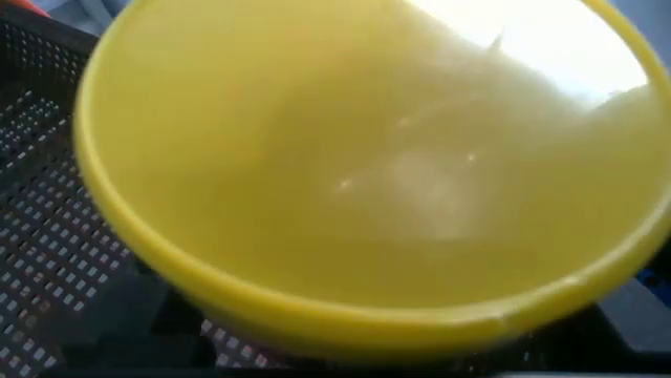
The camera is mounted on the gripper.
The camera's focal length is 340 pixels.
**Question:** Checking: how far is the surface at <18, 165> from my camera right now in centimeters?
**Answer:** 30.9 centimeters

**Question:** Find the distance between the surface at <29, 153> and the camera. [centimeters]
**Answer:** 31.5 centimeters

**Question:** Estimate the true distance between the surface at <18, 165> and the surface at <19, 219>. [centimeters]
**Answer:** 5.9 centimeters

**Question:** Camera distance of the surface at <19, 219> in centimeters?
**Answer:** 28.4 centimeters

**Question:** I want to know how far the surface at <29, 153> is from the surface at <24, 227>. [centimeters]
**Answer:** 7.7 centimeters

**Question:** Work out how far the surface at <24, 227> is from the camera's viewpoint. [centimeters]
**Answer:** 28.2 centimeters

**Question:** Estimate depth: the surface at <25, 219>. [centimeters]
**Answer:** 28.3 centimeters

